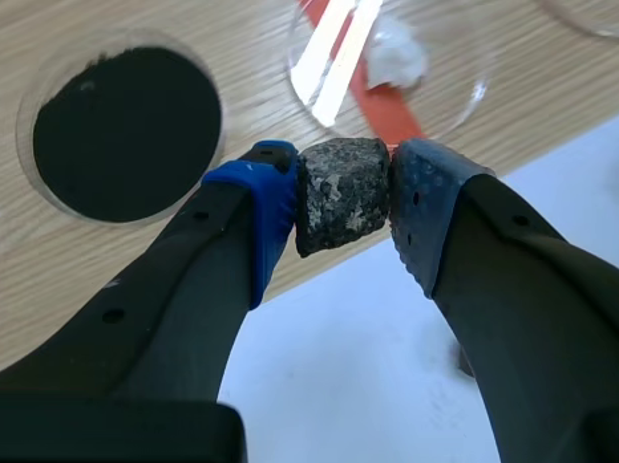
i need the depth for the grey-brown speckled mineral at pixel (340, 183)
137 mm.
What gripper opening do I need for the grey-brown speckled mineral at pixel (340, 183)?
26 mm.
